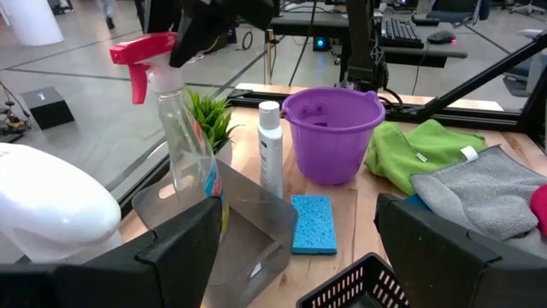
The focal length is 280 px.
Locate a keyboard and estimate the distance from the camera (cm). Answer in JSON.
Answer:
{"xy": [410, 33], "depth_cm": 108.1}

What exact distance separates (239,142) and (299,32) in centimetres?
72.0

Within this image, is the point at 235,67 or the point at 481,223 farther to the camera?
the point at 235,67

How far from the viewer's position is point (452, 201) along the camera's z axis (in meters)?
0.392

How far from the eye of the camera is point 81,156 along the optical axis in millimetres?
2119

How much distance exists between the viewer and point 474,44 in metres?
3.771

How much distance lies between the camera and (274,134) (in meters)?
0.355

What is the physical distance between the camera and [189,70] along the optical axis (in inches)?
147.51

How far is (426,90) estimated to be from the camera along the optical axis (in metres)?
2.665

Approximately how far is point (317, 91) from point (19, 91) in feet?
13.529

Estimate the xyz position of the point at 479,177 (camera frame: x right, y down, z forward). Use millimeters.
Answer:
(349, 36, 469)

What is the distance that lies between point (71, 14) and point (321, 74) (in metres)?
5.420

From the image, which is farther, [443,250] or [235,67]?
[235,67]

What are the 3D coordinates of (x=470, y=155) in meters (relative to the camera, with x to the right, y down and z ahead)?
(0.367, -0.002, 0.517)

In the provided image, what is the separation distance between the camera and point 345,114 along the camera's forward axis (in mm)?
524

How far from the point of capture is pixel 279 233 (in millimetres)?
377

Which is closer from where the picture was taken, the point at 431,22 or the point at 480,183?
the point at 480,183

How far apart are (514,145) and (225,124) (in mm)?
600
